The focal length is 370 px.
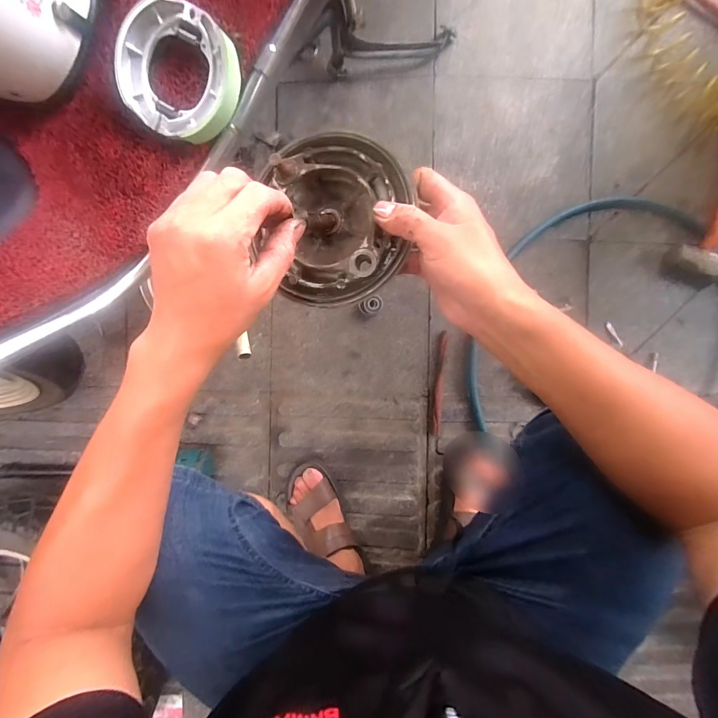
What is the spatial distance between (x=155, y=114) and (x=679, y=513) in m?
0.589

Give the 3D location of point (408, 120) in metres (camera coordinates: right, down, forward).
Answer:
(0.089, -0.448, 0.691)

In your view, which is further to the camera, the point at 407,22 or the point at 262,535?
the point at 407,22

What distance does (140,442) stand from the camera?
9.99 inches

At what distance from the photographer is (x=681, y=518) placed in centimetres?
29.2

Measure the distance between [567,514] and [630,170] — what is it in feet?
2.250

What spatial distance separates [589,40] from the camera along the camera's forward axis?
702 millimetres

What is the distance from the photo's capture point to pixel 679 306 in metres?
0.740

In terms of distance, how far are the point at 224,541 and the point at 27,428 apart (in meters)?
0.700

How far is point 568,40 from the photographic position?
0.699 m

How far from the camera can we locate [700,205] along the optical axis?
0.762 m

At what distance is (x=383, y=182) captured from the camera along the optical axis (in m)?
0.297

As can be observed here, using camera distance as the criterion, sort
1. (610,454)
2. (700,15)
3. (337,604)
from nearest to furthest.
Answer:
(610,454) < (337,604) < (700,15)

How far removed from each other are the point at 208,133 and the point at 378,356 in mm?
447

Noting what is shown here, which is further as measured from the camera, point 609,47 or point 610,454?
point 609,47

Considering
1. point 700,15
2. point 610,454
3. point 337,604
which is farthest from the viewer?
point 700,15

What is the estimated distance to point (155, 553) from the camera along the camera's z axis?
289 mm

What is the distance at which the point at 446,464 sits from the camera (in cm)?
70.9

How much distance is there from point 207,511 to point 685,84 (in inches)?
39.99

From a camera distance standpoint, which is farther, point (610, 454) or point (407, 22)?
point (407, 22)

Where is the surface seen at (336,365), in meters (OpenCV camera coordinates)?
(-0.047, 0.012, 0.710)

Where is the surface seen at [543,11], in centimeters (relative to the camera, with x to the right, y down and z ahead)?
(33.9, -64.8, 69.7)

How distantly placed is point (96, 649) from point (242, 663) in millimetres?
146
